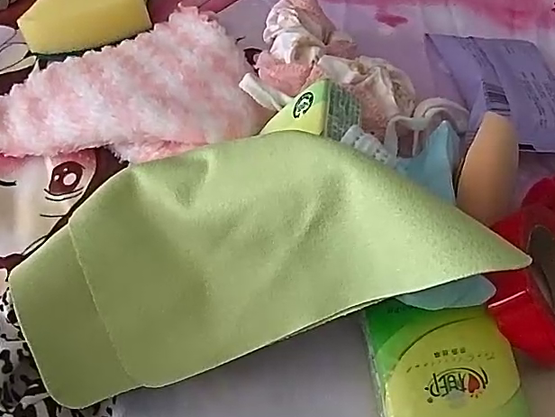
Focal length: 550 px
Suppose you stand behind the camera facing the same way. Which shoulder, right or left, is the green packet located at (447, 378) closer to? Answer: Right.
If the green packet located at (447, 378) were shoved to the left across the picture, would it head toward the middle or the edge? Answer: The middle.
